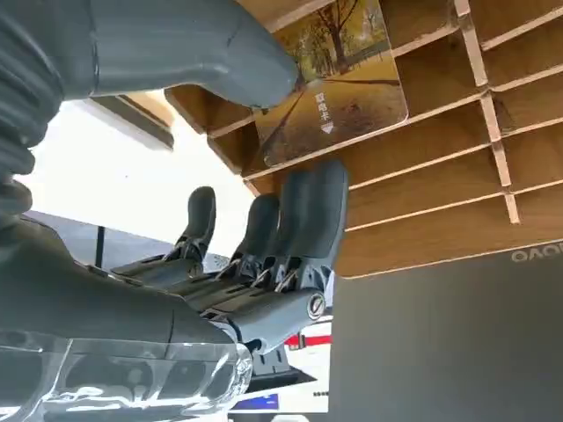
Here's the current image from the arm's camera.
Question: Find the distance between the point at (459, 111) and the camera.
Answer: ~152 millimeters

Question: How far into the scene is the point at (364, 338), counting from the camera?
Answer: ~302 millimeters

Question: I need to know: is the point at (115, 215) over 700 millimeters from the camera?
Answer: no

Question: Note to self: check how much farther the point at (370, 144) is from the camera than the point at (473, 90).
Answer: ~44 millimeters

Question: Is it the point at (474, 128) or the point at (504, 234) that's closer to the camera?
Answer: the point at (474, 128)

